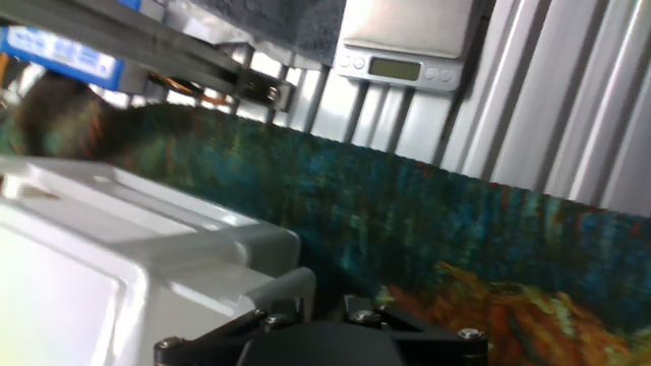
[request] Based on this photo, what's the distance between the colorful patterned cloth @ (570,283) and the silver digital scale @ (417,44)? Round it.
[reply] roughly 22 cm
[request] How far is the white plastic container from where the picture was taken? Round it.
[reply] roughly 24 cm
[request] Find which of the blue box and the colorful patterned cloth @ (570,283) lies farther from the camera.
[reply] the blue box
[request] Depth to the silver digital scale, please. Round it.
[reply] roughly 37 cm
